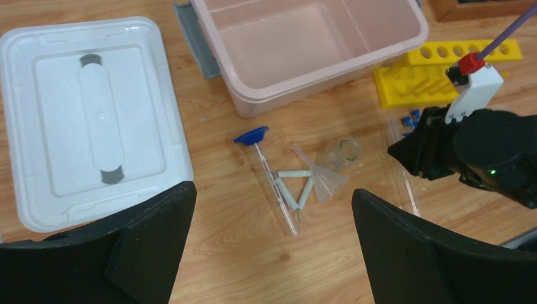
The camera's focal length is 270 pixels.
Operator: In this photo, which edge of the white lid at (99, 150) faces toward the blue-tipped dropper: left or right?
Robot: Right.
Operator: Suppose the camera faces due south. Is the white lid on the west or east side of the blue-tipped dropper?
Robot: East.
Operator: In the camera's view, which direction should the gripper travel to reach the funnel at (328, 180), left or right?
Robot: Right.
